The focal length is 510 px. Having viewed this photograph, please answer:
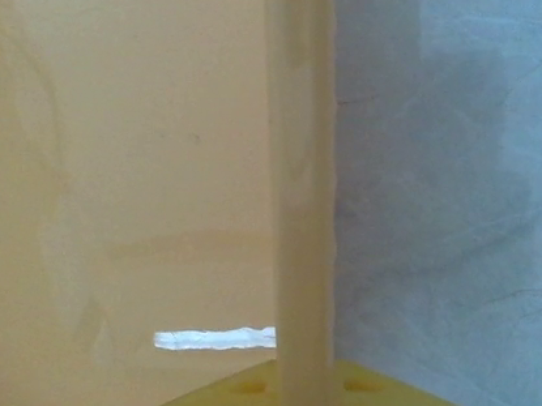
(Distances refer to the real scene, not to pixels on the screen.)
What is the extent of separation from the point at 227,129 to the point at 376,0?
53 mm

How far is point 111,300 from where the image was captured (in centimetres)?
16.1

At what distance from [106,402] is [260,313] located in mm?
60

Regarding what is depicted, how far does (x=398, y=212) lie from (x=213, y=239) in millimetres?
54

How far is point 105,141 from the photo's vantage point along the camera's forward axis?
0.153m

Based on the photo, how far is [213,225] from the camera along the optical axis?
5.87 inches

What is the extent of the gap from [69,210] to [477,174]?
0.393ft

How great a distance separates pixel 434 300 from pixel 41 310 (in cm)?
12.3

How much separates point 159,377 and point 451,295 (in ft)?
0.300

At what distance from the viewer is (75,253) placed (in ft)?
0.530

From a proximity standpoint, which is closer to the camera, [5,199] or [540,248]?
[540,248]

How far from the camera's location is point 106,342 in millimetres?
163

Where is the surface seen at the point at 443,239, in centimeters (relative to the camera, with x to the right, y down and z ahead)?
(4.8, 1.0, 14.2)

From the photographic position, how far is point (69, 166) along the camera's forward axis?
0.157m

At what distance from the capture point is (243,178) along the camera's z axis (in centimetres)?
14.5

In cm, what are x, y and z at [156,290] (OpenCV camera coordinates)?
(-3.4, 2.6, 15.7)

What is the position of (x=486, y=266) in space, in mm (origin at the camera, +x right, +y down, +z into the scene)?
(60, 18, 140)

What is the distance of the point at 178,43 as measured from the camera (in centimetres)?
14.2

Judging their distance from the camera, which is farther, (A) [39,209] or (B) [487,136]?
(A) [39,209]

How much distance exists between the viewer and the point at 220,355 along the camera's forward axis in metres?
0.155

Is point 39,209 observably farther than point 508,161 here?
Yes
